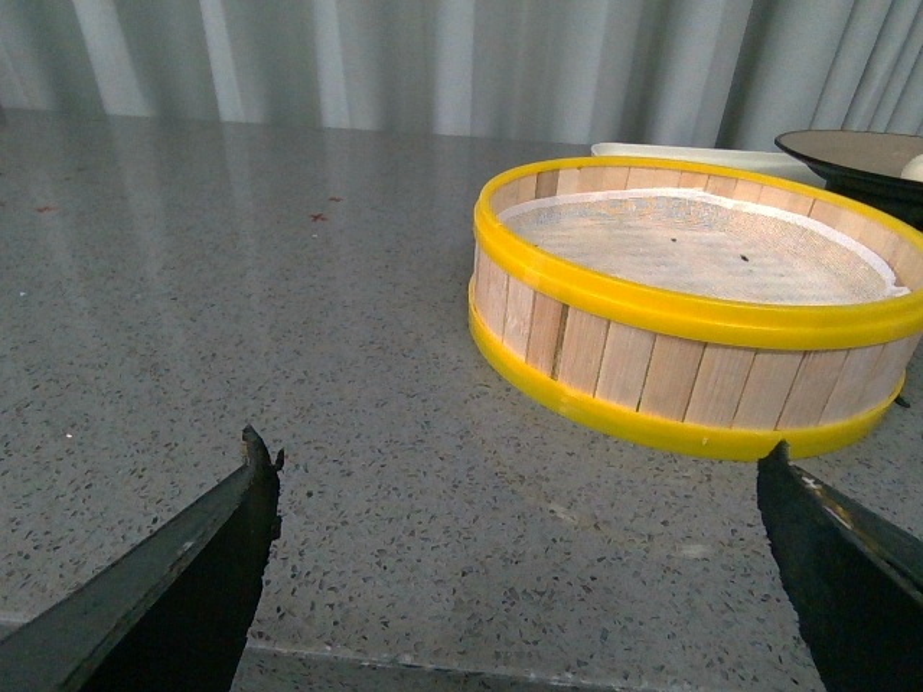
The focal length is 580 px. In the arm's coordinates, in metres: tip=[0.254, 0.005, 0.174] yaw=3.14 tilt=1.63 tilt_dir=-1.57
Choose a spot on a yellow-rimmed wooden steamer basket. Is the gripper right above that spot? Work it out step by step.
Yellow-rimmed wooden steamer basket: at (703, 374)
Spot straight below the gripper: below the image
Gap right in the image ≈ 0.080 m
Gap up in the image ≈ 0.101 m
Image right, in the arm's axes = (cos(yaw), sin(yaw)) = (cos(3.14), sin(3.14)) = (-1.000, 0.002)
Image up, in the arm's axes = (-sin(yaw), cos(yaw)) = (-0.002, -1.000)
Move = gap right × image right + gap up × image up = 0.080 × (-1.000, 0.002) + 0.101 × (-0.002, -1.000) = (-0.080, -0.101) m
Target = tip + move = (0.254, 0.005) + (-0.080, -0.101) = (0.174, -0.096) m
Length of the move = √((-0.080)² + (-0.101)²) = 0.129 m
Lined up (within 0.02 m)? 0.129 ≥ 0.02, so no
